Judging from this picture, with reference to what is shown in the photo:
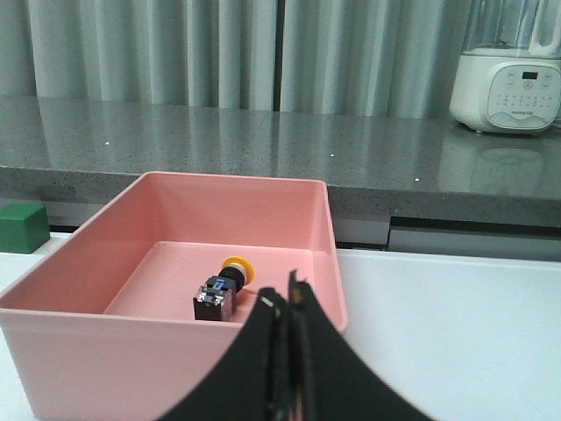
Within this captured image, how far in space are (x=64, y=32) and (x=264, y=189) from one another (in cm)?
92.2

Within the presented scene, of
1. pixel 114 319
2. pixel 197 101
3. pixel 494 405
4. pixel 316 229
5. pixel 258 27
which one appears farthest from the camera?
pixel 197 101

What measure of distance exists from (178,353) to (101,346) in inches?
2.02

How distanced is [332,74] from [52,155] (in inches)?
28.48

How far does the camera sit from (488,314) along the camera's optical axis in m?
0.475

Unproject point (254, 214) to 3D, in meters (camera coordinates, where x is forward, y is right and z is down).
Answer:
(0.578, -0.031, 0.019)

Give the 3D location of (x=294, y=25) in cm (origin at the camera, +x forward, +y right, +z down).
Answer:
(109.6, 4.3, -44.0)

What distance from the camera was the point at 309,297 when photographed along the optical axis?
103mm

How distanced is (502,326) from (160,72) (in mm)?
1005

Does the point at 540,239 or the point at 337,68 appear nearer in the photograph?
the point at 540,239

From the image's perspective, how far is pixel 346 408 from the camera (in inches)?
2.46

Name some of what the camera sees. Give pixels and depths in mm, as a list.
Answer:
- button [223, 290]: 426 mm
- white appliance [510, 86]: 884 mm

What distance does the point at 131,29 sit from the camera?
1.158m

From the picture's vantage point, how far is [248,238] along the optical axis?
1.935 ft

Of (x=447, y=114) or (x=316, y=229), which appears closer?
(x=316, y=229)

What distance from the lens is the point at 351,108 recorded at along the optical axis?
1.182m

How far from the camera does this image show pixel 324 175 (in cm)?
61.8

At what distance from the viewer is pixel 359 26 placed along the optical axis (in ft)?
3.651
